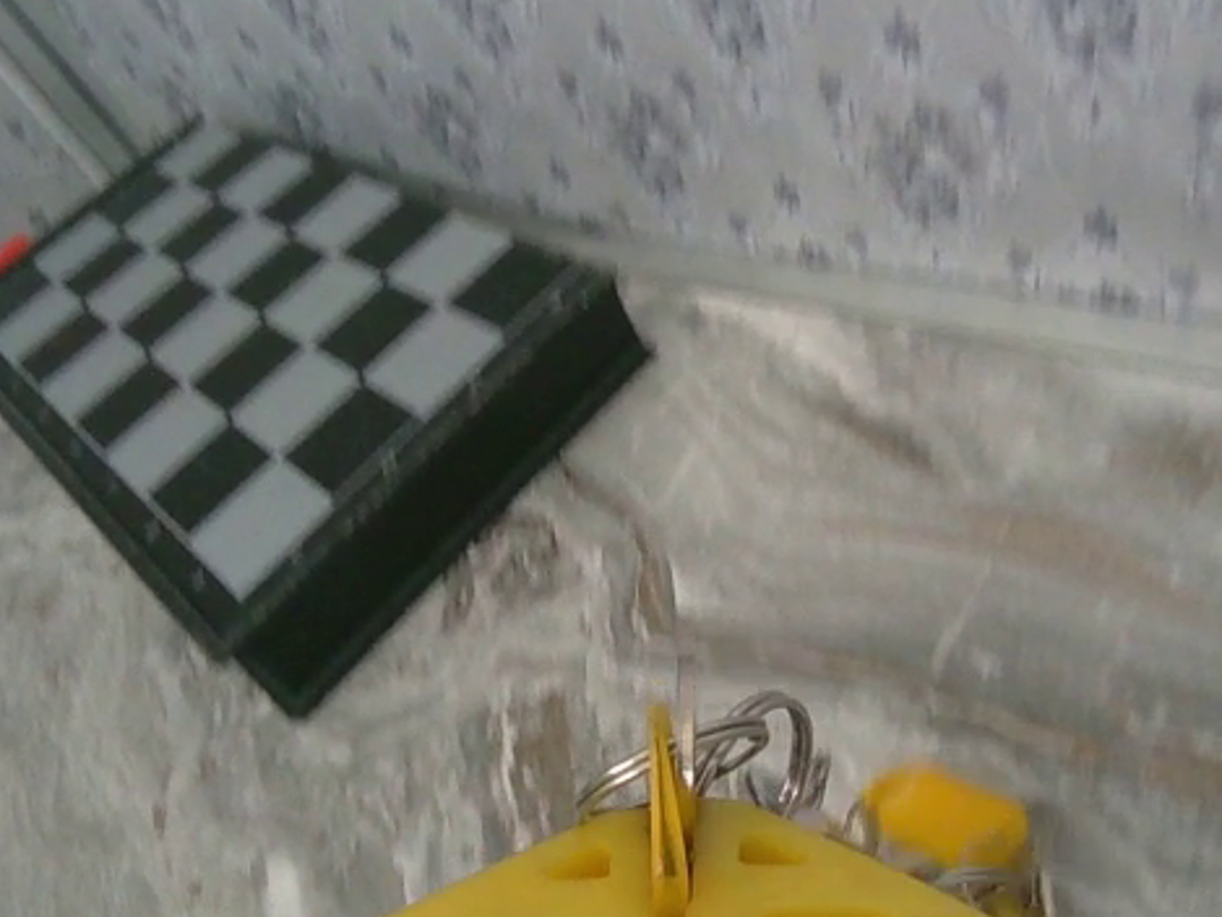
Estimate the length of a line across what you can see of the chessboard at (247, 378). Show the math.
Actual size ≈ 17.9 cm
Endpoints: (103, 530), (420, 199)
Size in pixels = sqrt((420 - 103)^2 + (530 - 199)^2) = 458 px
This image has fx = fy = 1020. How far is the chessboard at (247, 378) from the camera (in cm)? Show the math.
Depth = focal length * actual size / size in pixels = 1020 * 17.9 / 458 = 39.9 cm
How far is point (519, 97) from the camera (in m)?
0.424
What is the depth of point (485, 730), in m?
0.302
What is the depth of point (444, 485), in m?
0.333
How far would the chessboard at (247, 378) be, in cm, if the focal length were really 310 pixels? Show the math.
Depth = focal length * actual size / size in pixels = 310 * 17.9 / 458 = 12.1 cm
